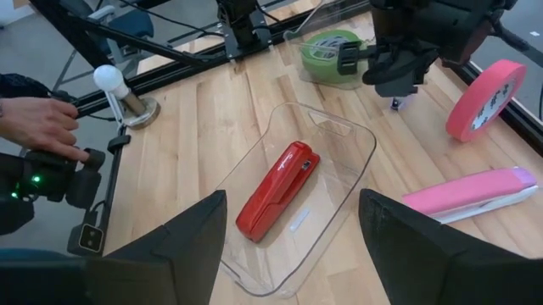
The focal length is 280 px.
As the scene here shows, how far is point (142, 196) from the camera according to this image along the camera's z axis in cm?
55.5

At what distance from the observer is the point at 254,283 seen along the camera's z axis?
15.67 inches

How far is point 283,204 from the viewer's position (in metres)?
0.434

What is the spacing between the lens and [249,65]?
2.318ft

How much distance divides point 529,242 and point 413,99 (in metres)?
0.276

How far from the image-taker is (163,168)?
58.2 cm

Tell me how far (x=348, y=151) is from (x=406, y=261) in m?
0.421

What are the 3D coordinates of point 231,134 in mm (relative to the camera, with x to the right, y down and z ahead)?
(-80, -43, 585)

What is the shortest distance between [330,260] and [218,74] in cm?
54.2

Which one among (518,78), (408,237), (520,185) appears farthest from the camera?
(518,78)

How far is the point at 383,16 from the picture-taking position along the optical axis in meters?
0.328

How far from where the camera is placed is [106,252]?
500mm

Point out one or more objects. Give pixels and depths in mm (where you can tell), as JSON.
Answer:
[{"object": "pink tape", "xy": [497, 93]}, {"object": "red stapler", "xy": [277, 191], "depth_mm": 416}]

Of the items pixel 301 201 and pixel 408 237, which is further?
pixel 301 201

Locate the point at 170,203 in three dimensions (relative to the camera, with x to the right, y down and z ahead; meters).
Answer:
(-0.187, 0.094, 0.524)

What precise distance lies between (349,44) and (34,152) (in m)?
0.509

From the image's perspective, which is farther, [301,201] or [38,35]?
[38,35]

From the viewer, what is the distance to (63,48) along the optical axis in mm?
3472
